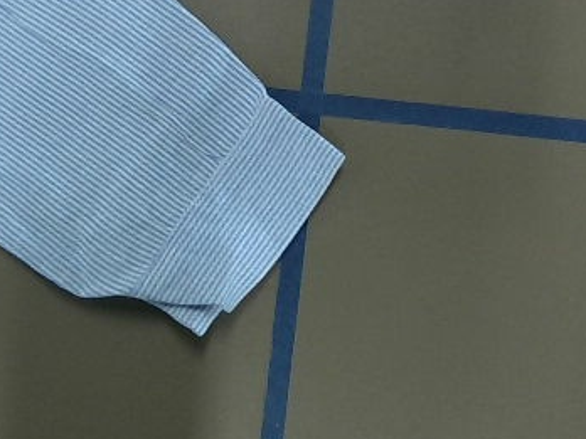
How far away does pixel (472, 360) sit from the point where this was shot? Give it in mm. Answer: 343 mm
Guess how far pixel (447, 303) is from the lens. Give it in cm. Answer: 34 cm
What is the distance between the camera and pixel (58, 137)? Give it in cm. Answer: 34 cm
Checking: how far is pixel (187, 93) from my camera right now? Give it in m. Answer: 0.34 m
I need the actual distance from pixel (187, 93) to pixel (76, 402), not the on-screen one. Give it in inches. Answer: 6 in
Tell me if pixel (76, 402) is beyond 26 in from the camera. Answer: No
